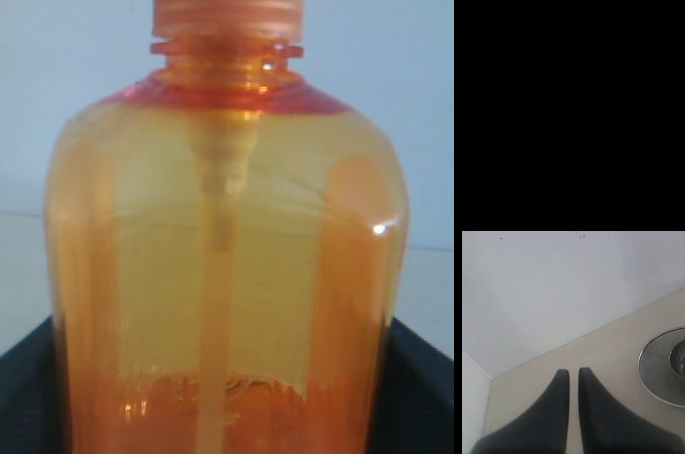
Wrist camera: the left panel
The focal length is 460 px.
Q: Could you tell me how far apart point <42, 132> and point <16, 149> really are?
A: 3.5 cm.
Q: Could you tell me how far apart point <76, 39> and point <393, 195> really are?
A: 32.8 cm.
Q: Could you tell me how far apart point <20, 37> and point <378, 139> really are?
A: 33.8 cm.
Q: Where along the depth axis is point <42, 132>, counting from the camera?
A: 45.4 cm.
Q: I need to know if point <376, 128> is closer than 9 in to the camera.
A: No.
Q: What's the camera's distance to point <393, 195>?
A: 45.4 cm.
